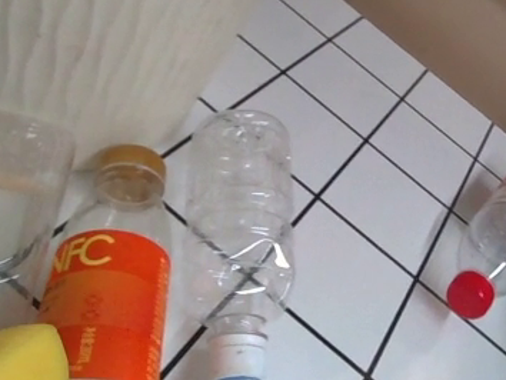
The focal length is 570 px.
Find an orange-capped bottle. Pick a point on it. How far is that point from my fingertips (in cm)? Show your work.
Where the fingertips would meet: at (343, 354), depth ≈ 9.4 cm
Orange-capped bottle: at (103, 302), depth ≈ 25.1 cm
Forward = object depth - fingertip depth = 25.1 - 9.4 = 15.7 cm
Right of the fingertips ≈ -10.4 cm
Down from the fingertips ≈ 3.4 cm
Distance = sqrt(forward^2 + right^2 + down^2) = sqrt(15.7^2 + (-10.4)^2 + 3.4^2) = 19.1 cm
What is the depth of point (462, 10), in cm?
69.3
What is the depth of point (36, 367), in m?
0.09
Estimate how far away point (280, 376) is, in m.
0.33
